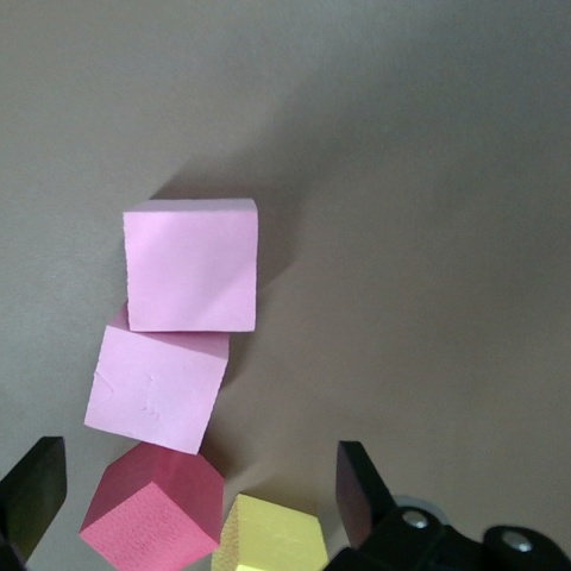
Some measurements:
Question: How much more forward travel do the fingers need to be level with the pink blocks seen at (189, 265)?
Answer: 6.1 centimeters

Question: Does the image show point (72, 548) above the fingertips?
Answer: No

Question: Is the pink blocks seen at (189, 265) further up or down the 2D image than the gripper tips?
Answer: Up

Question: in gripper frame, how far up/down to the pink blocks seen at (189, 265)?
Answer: Up 6.9 centimeters

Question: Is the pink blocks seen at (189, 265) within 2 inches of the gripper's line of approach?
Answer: No

